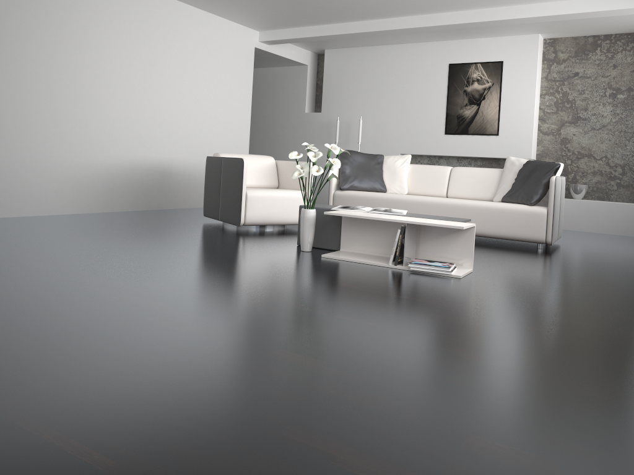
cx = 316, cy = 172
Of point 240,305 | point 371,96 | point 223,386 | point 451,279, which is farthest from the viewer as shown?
point 371,96

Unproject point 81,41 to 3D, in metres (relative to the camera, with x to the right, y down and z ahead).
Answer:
(-2.36, -1.31, 5.46)

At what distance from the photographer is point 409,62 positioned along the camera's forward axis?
26.3 feet

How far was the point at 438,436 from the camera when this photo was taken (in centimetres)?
132

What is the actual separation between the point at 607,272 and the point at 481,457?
309 cm

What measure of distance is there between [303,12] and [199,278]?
4.61 m

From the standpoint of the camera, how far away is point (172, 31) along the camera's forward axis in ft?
21.2

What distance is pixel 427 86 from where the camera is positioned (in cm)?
786

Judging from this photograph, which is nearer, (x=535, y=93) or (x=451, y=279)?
(x=451, y=279)

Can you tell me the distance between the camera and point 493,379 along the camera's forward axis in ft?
5.59

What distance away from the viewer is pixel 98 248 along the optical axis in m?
3.60

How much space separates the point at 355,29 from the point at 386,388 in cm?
596

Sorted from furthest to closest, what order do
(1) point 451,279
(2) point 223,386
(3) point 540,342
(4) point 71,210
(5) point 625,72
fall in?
(5) point 625,72
(4) point 71,210
(1) point 451,279
(3) point 540,342
(2) point 223,386

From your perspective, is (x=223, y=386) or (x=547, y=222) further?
(x=547, y=222)

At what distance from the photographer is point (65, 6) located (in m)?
5.30

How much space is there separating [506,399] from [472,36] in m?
6.53

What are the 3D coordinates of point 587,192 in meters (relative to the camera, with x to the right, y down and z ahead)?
(3.47, 0.26, 6.99)

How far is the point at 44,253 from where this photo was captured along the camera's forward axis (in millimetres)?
3325

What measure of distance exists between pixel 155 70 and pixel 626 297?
5179mm

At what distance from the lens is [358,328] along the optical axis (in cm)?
217

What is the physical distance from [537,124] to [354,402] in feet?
21.7

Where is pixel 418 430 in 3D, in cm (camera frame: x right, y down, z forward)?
(25, 64, 134)

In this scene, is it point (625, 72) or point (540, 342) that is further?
point (625, 72)
